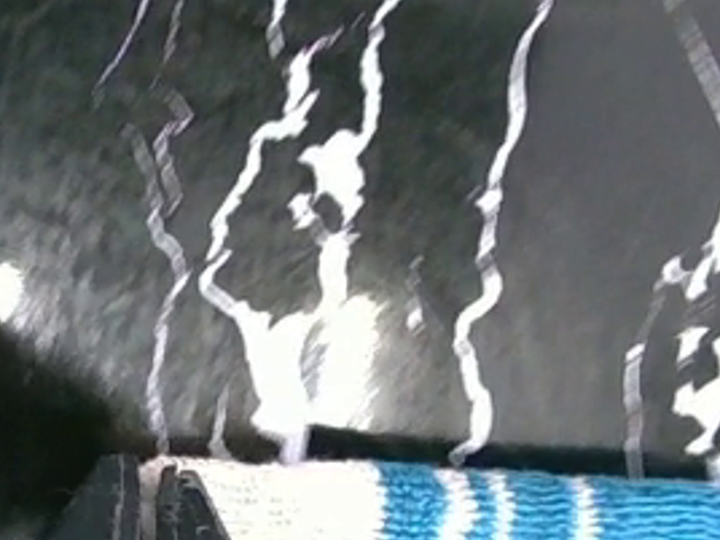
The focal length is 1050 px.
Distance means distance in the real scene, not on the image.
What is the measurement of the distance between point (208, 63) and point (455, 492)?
8.1 cm

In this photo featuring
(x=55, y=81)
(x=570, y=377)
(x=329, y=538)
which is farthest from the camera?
(x=570, y=377)

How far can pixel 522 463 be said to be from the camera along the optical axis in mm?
192

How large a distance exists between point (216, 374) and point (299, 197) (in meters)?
0.03

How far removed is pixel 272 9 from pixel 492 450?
0.09 metres

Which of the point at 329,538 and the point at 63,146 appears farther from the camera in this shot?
the point at 329,538

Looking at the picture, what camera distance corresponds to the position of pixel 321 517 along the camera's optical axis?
165 mm

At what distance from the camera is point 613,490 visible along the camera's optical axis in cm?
19.6

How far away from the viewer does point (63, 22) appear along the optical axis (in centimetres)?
13.9

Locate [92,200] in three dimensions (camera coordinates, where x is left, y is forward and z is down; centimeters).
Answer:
(3.7, 14.4, -1.0)

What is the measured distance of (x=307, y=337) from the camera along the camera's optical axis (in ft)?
0.54

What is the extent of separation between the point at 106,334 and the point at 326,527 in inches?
1.88

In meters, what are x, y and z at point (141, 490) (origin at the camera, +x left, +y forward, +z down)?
(0.028, 0.133, 0.029)

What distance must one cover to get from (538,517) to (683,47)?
0.274 feet

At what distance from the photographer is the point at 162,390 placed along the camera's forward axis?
0.506 feet

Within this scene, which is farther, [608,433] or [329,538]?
[608,433]

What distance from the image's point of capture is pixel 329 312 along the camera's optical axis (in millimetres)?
167

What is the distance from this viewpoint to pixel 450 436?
0.600ft

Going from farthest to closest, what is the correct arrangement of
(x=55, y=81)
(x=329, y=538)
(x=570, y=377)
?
(x=570, y=377) → (x=329, y=538) → (x=55, y=81)

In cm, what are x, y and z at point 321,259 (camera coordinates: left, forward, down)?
(0.6, 16.4, -0.2)

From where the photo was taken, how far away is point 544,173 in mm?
183

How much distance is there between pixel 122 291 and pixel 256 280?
21mm

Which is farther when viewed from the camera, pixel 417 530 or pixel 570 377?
pixel 570 377
